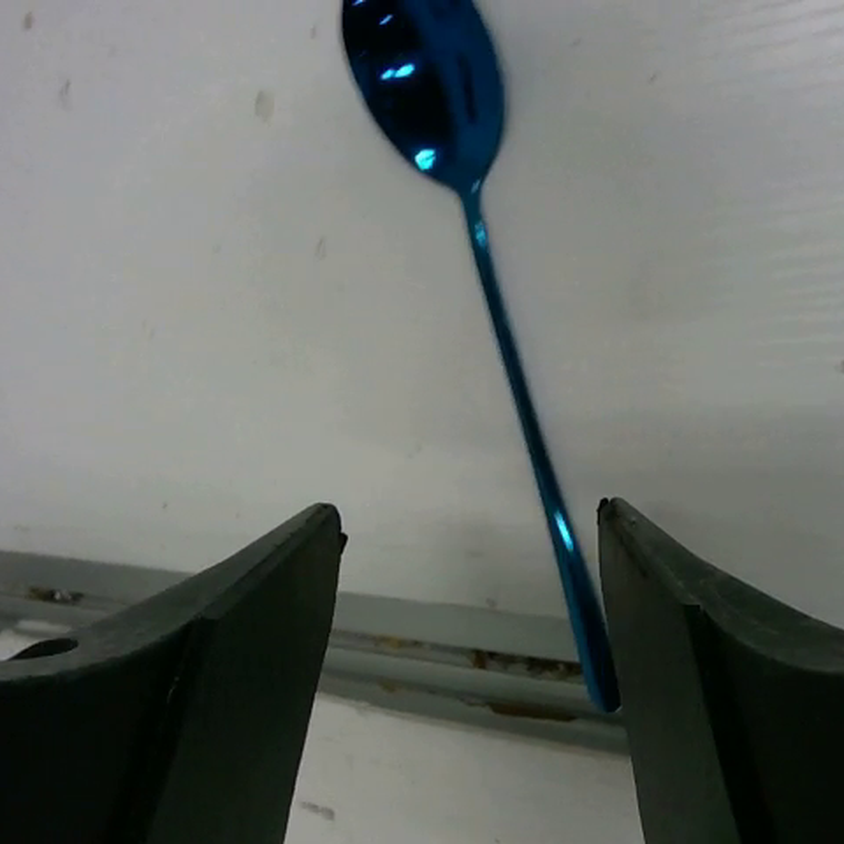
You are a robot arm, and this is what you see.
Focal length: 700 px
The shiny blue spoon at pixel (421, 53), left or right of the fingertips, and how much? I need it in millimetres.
Left by 11 mm.
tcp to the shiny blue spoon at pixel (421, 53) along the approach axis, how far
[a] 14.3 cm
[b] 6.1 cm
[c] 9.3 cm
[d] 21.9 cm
[c]
